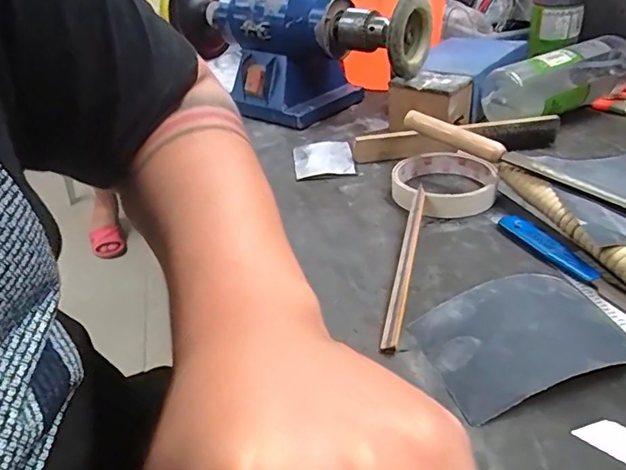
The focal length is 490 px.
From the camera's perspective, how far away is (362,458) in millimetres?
111

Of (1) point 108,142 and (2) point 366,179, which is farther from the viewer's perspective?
(2) point 366,179

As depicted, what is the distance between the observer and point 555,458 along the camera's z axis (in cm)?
20.8

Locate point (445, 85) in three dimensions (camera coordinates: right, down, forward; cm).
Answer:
(13.1, -14.6, 48.0)

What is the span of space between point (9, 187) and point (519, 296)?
0.843 feet

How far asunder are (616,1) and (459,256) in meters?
0.534

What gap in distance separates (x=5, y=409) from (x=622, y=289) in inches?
12.94

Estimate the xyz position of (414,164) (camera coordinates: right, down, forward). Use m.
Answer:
(0.089, -0.062, 0.429)

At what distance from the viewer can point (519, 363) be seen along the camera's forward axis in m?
0.236

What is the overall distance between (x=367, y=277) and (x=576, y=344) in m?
0.130

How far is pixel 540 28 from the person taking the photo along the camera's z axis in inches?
25.95

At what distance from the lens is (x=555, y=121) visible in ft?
1.528

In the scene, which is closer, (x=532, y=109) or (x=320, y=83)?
(x=532, y=109)

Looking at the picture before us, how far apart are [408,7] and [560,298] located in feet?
1.041

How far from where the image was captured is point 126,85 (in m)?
0.286

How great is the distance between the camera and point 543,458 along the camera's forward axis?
0.207 metres

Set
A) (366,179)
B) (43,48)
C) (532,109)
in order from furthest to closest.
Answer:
(532,109) → (366,179) → (43,48)

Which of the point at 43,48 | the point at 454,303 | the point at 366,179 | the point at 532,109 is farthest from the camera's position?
the point at 532,109

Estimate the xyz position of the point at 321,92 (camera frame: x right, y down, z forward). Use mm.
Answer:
(10, -172, 595)

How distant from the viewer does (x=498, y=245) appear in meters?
0.345

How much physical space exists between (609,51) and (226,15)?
433mm

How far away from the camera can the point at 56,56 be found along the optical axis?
246mm

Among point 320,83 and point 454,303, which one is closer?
point 454,303
